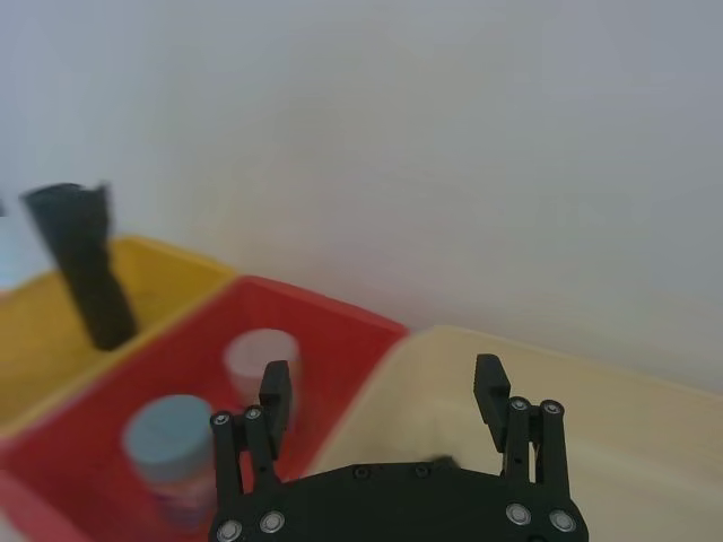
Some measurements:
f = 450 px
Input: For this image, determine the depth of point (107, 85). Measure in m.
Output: 0.420
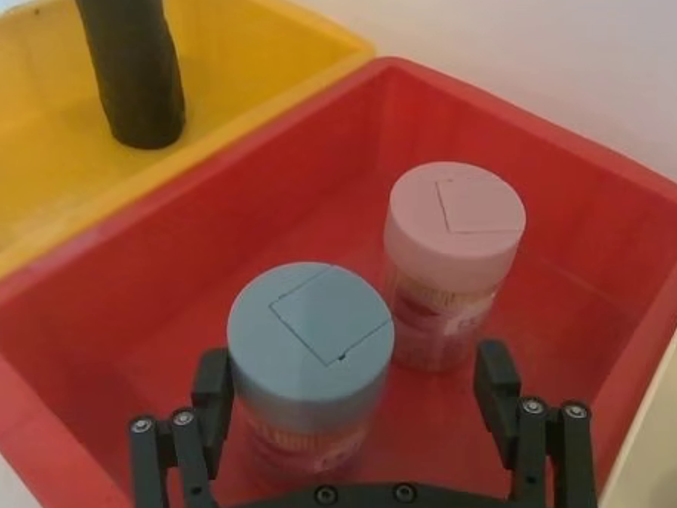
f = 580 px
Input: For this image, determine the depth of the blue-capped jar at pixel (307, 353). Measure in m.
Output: 0.167
